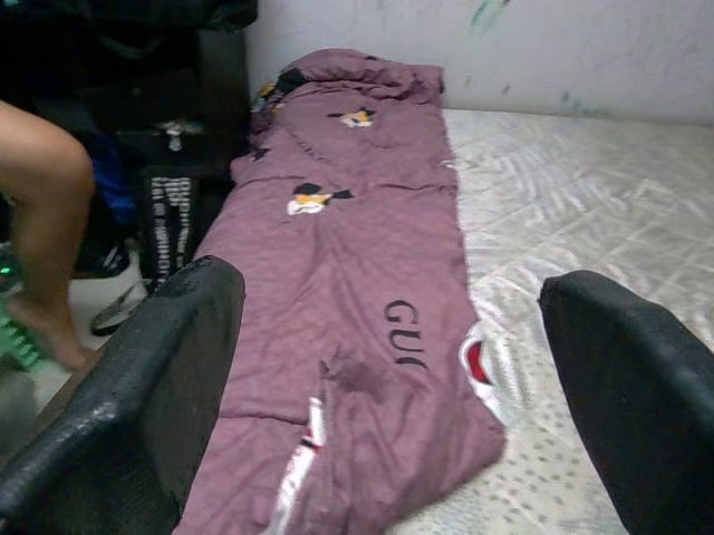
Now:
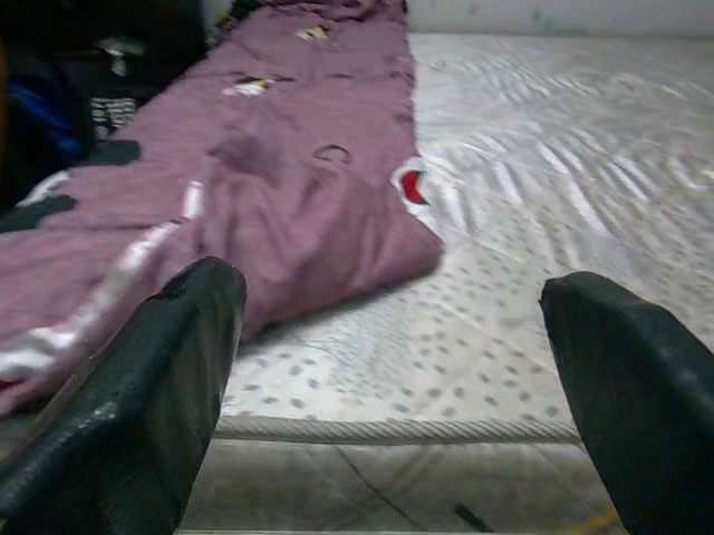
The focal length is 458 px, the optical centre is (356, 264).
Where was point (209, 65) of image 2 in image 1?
[267, 165]
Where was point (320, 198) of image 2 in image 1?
[416, 414]
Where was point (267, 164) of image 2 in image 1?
[373, 383]
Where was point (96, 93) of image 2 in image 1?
[156, 172]
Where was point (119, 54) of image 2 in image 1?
[178, 133]
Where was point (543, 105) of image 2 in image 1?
[577, 226]
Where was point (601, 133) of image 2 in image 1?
[633, 271]
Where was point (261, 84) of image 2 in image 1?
[321, 200]
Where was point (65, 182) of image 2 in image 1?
hidden
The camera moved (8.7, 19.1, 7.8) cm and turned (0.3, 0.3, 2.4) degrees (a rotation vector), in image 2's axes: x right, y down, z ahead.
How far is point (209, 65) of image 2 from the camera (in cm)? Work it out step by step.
Same point in image 1: (267, 165)
Lens distortion: small
With the camera's turn undone = (267, 165) rotated by (-0.3, -0.3, -2.4) degrees = (261, 171)
Disparity in y = 171 - 65 = 106 px
Pixels from centre = 171 - 264 = -93 px
Depth = (focal length * move down - pixels from centre * move ahead) / disparity = (458 * 19.1 - (-93) * 7.8) / 106 = (8747.8 - (-725.4)) / 106 = 9473.2 / 106 = 89.4 cm
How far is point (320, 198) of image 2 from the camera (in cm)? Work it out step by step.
Same point in image 1: (416, 414)
Lens distortion: small
With the camera's turn undone = (416, 414) rotated by (-0.3, -0.3, -2.4) degrees = (420, 414)
Disparity in y = 414 - 198 = 216 px
Pixels from centre = 414 - 264 = 150 px
Depth = (focal length * move down - pixels from centre * move ahead) / disparity = (458 * 19.1 - 150 * 7.8) / 216 = (8747.8 - 1170) / 216 = 7577.8 / 216 = 35.1 cm
